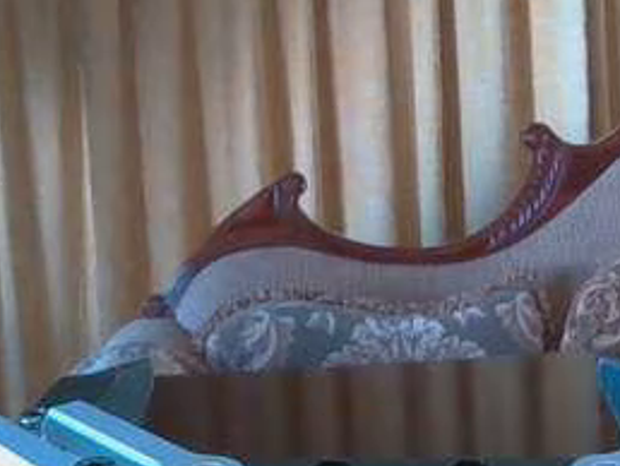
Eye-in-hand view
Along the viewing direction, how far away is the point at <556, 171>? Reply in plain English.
The camera is separated from the point at <556, 171> by 213.2 centimetres.
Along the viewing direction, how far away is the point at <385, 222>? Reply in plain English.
The camera is separated from the point at <385, 222> by 265.5 centimetres.
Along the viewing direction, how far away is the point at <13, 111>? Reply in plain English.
The camera is separated from the point at <13, 111> by 264.4 centimetres.
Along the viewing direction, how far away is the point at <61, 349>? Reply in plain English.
The camera is separated from the point at <61, 349> by 274.4 centimetres.
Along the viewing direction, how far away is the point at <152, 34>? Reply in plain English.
The camera is separated from the point at <152, 34> by 260.9 centimetres.
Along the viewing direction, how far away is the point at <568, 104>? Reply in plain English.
The camera is separated from the point at <568, 104> by 256.0 centimetres.
